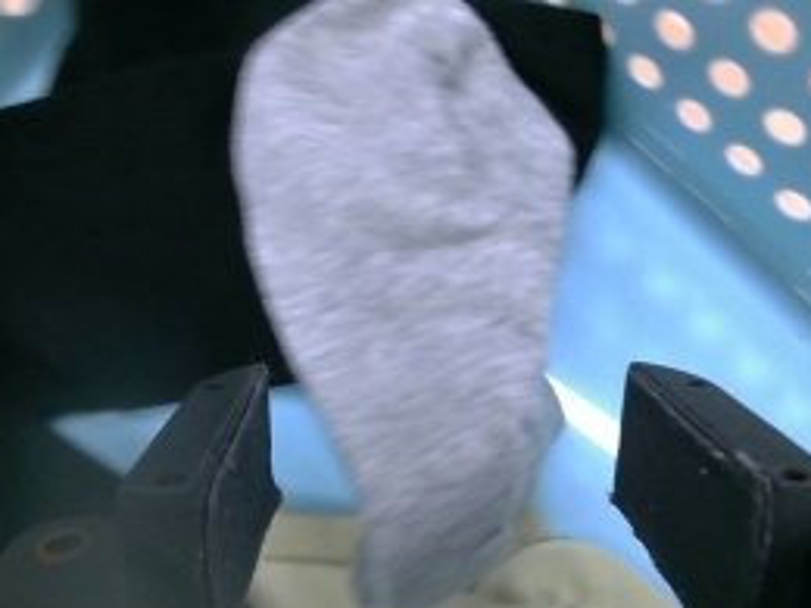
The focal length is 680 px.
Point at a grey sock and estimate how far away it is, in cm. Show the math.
Location: (403, 148)
Edge pixels: (278, 333), (561, 245)
Span in the image = √((561 - 278)² + (333 - 245)²) = 296 px
Actual span ≈ 6.0 cm
Depth = focal length · actual span / span in the image = 680 · 6.0 / 296 = 13.8 cm
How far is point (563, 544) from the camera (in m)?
0.161
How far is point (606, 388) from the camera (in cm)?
16.9
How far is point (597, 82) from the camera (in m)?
0.162
